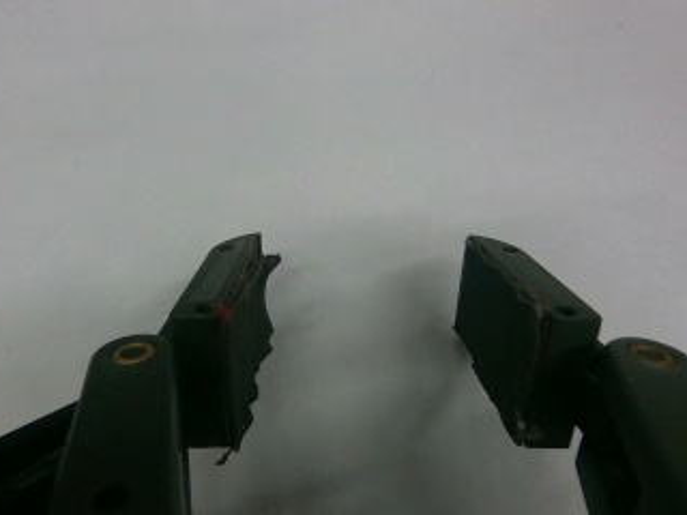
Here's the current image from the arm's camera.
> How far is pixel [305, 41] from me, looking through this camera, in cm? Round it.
17 cm
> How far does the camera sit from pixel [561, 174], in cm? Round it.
14 cm
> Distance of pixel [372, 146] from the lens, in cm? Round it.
15 cm
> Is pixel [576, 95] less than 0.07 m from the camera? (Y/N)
N
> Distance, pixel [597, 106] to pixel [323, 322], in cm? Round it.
12 cm
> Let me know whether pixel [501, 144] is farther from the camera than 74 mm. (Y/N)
Y
